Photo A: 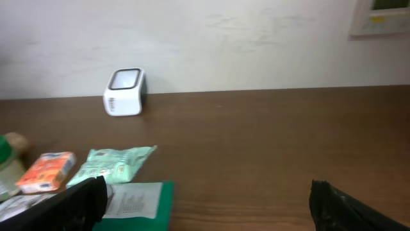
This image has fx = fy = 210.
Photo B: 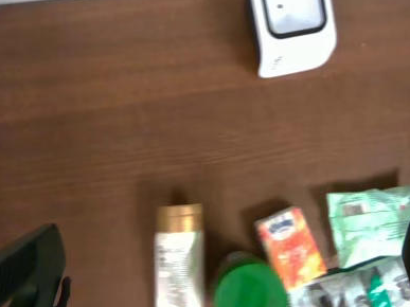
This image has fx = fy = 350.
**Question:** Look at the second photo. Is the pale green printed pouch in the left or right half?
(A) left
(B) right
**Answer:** (B)

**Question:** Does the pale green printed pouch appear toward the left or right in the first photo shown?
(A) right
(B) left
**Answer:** (B)

